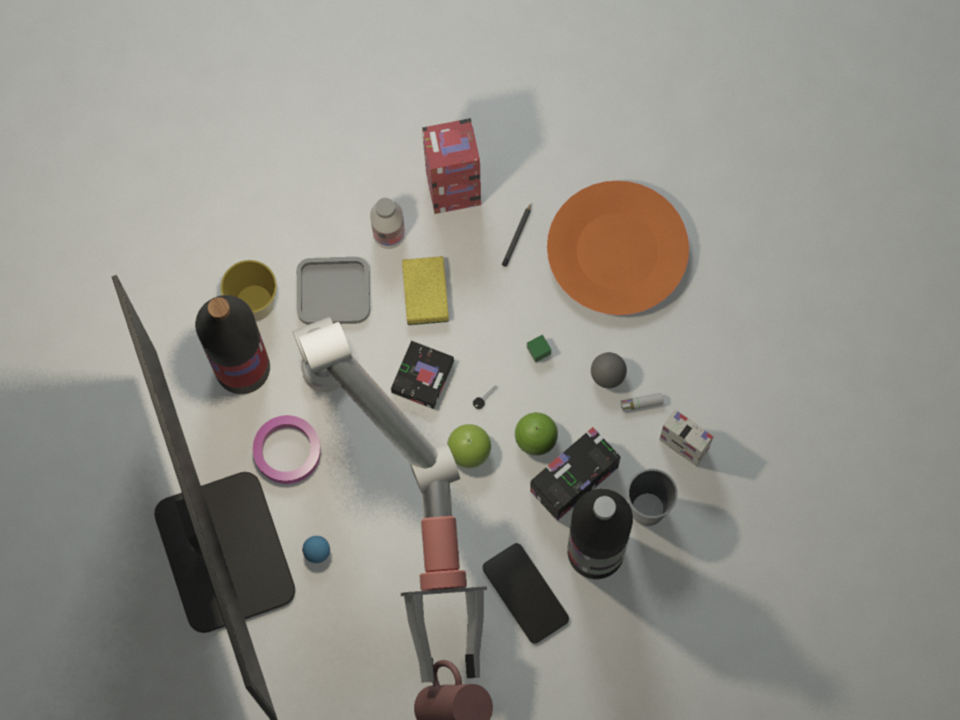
distance the spot at <597, 240> to the phone at pixel <525, 593>: 0.58 metres
the mug at pixel <453, 699> to the bottle at pixel <387, 223> straight line: 0.77 metres
the spot at <476, 193> z distance from camera: 3.54 metres
depth to the mug at pixel <453, 699>: 3.16 metres
the spot at <59, 353> to the spot at <526, 289> straight line: 0.74 metres
